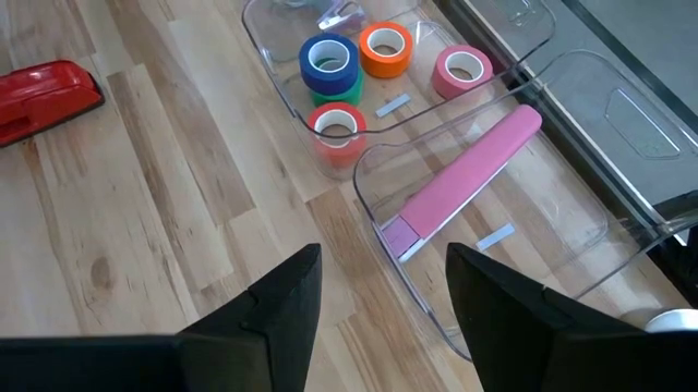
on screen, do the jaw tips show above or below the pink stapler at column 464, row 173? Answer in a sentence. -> In the 2D image, the jaw tips are below the pink stapler at column 464, row 173.
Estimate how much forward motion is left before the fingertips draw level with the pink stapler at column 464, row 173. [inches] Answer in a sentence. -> Along where the gripper points, the separation between its tips and the pink stapler at column 464, row 173 is 7.5 inches.
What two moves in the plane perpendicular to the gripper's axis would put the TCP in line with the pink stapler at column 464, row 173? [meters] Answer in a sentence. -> The in-plane displacement from the gripper axis to the pink stapler at column 464, row 173 amounts to 0.082 meters to the right and 0.031 meters down.
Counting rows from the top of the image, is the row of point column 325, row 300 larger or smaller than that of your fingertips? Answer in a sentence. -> The row number is larger for point column 325, row 300.
